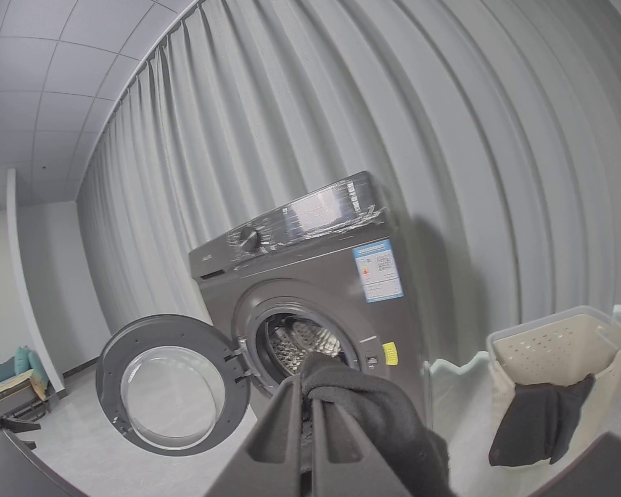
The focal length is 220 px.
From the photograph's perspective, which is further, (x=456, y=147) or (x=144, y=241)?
(x=144, y=241)

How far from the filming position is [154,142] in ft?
4.61

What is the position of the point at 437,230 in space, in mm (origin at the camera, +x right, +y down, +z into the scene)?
(505, -76, 805)

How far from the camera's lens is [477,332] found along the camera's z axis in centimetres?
81.2

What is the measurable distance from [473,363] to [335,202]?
102.7 centimetres

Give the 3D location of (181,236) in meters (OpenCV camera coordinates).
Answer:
(-0.896, -0.090, 1.384)

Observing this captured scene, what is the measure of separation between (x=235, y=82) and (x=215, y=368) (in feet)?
4.93

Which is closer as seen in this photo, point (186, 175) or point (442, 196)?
point (442, 196)

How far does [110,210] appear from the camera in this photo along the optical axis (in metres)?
1.98

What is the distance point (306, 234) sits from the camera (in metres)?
0.44

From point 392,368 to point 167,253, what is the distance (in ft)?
5.57

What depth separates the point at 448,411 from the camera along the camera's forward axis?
0.61m

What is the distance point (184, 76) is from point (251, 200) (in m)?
1.19

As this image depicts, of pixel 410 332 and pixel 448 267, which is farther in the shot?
pixel 448 267

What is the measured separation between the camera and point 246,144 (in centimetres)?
112.4

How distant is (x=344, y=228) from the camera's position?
0.41m

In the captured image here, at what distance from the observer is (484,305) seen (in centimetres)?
79.9

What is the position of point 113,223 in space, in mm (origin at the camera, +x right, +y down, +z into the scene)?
(-2270, -333, 1970)

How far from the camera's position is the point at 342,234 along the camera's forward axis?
16.37 inches

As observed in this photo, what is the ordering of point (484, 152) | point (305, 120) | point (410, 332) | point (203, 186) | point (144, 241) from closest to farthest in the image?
1. point (410, 332)
2. point (484, 152)
3. point (305, 120)
4. point (203, 186)
5. point (144, 241)

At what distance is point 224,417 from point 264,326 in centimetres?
32.2

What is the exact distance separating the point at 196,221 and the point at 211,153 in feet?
1.47

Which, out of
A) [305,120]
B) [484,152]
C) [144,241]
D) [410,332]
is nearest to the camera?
[410,332]
